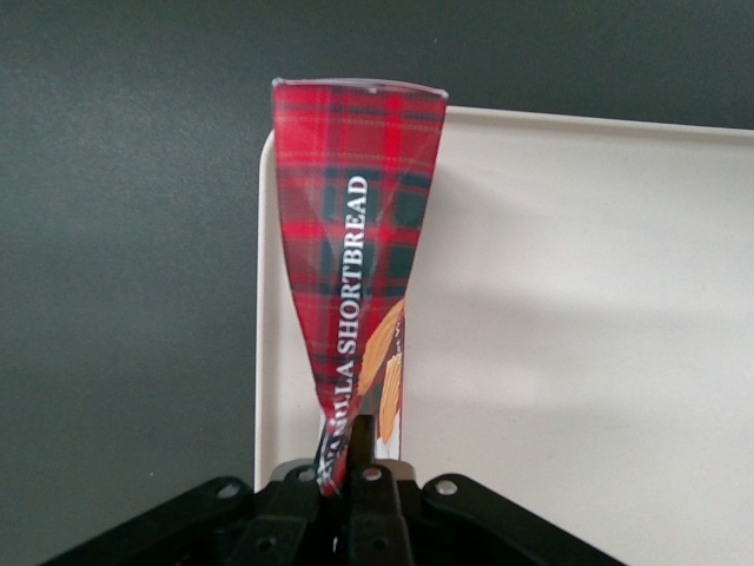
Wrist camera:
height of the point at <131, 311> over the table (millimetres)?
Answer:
0 mm.
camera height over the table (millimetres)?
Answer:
230 mm.
